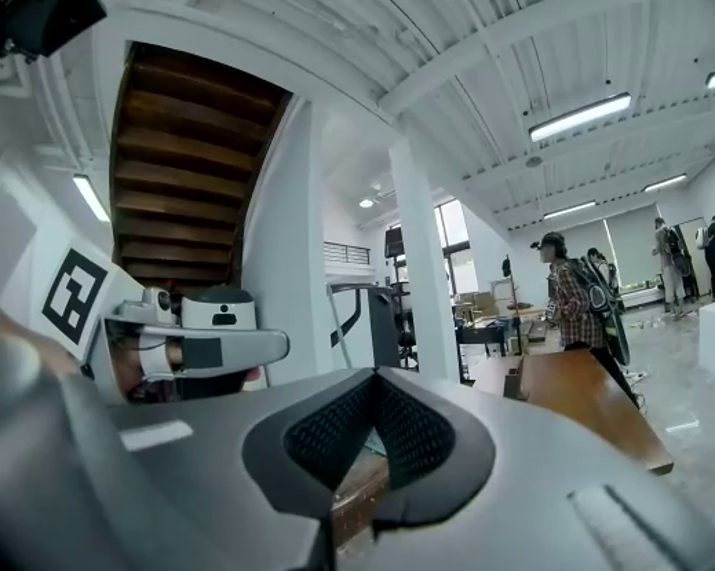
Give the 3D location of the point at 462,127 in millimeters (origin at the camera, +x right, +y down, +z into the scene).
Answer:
(1090, -1670, 1669)

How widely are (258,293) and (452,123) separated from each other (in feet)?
8.39

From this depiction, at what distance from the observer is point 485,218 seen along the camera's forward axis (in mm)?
3464

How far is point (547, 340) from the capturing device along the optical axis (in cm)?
295.9

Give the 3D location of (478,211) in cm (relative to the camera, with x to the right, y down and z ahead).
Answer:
(214.7, -130.3, 317.7)

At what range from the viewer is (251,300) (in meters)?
1.51

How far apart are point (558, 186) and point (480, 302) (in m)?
3.35

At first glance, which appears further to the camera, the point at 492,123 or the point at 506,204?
the point at 506,204

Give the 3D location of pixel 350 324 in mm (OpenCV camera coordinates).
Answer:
(-49, 271, 1456)

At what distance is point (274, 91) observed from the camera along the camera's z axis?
1225 millimetres

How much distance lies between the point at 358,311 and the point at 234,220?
1504mm

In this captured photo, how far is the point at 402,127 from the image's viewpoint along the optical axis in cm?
158.8

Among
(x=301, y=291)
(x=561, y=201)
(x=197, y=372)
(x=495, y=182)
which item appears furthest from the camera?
(x=561, y=201)

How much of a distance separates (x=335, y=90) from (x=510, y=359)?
210.0cm

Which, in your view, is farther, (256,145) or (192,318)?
(256,145)

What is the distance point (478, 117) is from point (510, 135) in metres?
0.56

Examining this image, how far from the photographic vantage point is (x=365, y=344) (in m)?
1.48

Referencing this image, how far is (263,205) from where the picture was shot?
1.84 m

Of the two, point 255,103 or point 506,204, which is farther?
point 506,204

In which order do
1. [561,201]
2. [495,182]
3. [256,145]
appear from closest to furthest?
[256,145] < [495,182] < [561,201]

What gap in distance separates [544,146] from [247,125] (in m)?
3.30

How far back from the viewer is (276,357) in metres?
0.15

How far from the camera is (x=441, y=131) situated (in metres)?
1.76
